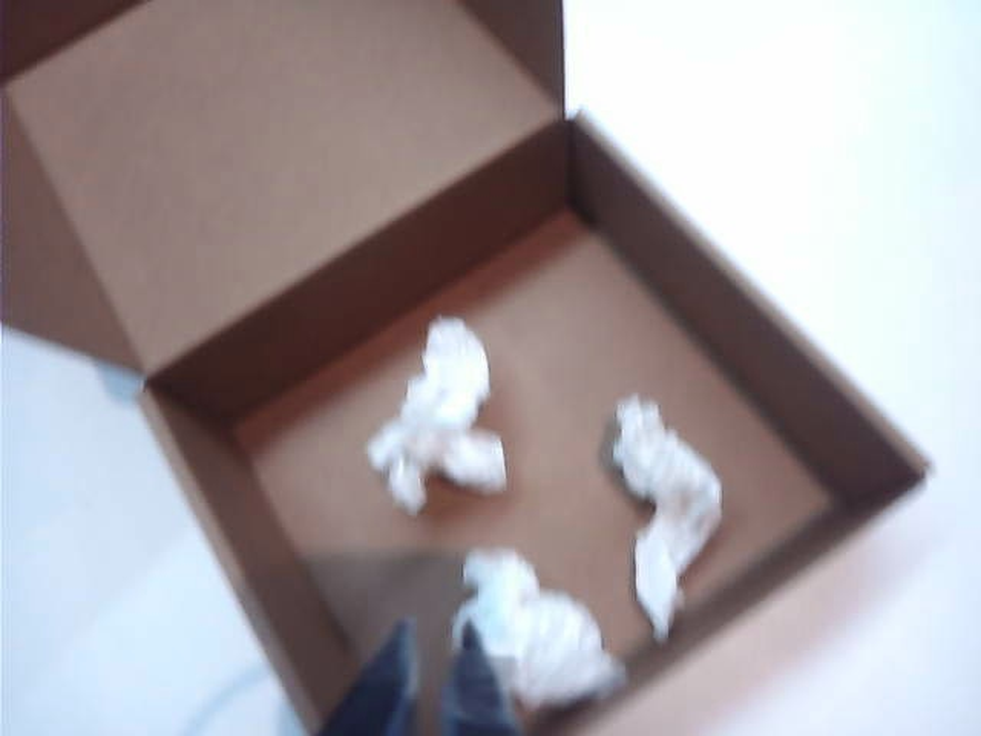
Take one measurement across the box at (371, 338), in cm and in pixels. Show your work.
Physical span: about 20.0 cm
Edges: (180, 483), (617, 153)
Span in the image = sqrt((617 - 180)^2 + (483 - 153)^2) = 548 px
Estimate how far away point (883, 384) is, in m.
0.285
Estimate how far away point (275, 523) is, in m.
0.288
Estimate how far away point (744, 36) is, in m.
0.348
